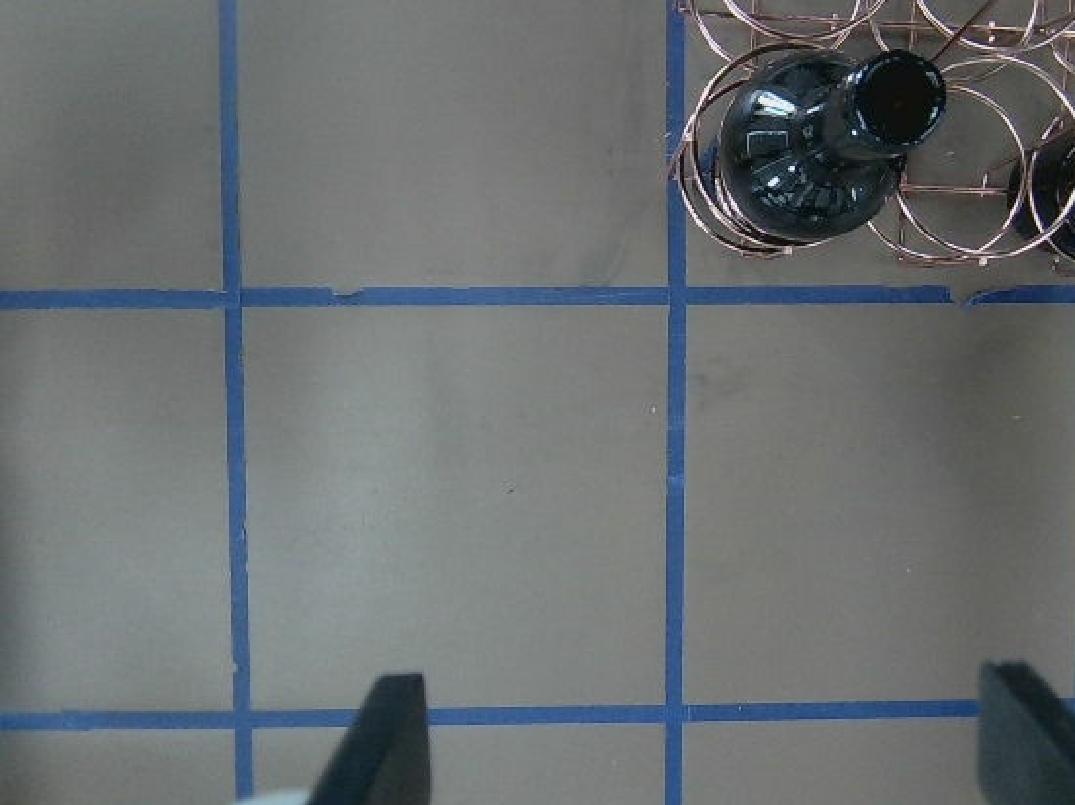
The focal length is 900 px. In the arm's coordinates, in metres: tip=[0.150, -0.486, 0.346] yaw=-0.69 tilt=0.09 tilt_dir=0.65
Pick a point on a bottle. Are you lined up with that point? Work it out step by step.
Bottle: at (817, 133)
Where the gripper would land: (642, 451)
Offset right in the picture ≈ 0.053 m
Offset up in the picture ≈ 0.128 m
Picture right, in the arm's axes = (cos(yaw), sin(yaw)) = (cos(-0.69), sin(-0.69)) = (0.771, -0.637)
Picture up, in the arm's axes = (-sin(yaw), cos(yaw)) = (0.637, 0.771)
Move = offset right × picture right + offset up × picture up = 0.053 × (0.771, -0.637) + 0.128 × (0.637, 0.771) = (0.122, 0.065) m
Goal = tip + move = (0.150, -0.486) + (0.122, 0.065) = (0.272, -0.421) m
Length of the move = √(0.122² + 0.065²) = 0.138 m
Lined up (within 0.02 m)? 0.138 ≥ 0.02, so no
